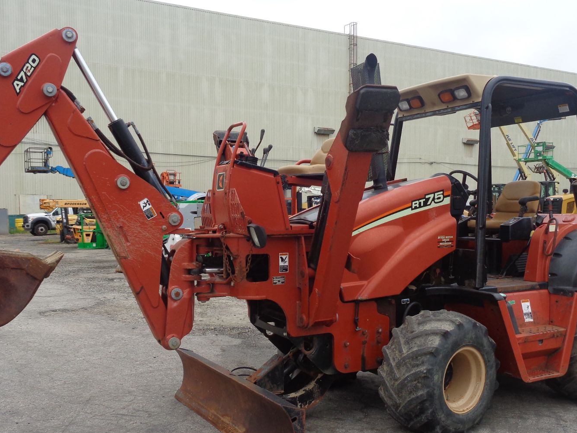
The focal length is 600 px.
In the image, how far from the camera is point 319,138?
35.7m

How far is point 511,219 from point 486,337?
51.4 inches

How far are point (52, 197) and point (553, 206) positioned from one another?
31.1 meters

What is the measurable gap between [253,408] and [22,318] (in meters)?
6.27

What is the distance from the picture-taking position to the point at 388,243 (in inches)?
181

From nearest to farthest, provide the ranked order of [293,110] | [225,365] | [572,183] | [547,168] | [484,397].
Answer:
[484,397] < [225,365] < [572,183] < [547,168] < [293,110]

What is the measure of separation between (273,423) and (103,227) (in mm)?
1717

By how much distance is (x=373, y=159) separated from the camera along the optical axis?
513cm

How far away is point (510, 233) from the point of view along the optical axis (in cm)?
507

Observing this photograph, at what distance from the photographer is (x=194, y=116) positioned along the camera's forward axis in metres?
33.4

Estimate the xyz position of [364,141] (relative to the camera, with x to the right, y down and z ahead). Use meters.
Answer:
(0.48, -0.47, 3.85)

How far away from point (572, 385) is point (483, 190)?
73.1 inches

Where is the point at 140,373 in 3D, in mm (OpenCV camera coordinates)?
(-1538, 1628, 6205)

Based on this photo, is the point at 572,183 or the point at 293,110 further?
the point at 293,110

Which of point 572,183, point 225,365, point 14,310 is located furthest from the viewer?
point 572,183

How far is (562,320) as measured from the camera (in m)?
5.06

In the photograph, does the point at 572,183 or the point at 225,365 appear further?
the point at 572,183

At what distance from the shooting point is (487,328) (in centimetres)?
488

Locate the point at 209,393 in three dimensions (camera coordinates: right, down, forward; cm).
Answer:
(-63, 142, 479)

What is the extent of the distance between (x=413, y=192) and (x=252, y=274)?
146 cm

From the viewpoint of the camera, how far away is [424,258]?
15.5 feet

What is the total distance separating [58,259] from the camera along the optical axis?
414 cm
